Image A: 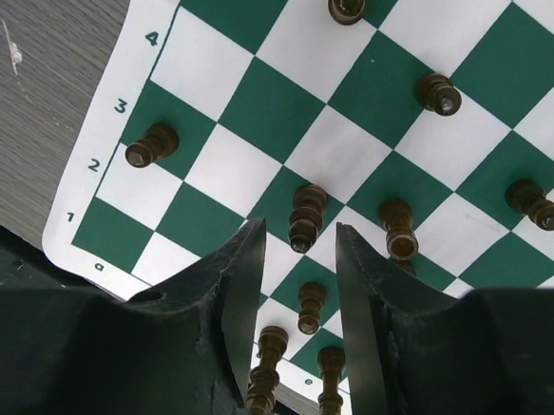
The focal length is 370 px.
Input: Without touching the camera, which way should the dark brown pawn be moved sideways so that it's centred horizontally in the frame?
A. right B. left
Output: B
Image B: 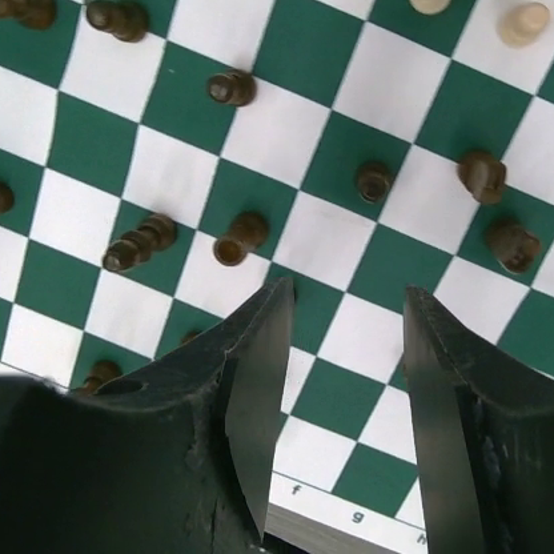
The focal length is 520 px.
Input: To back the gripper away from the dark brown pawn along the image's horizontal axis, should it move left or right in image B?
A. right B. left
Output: A
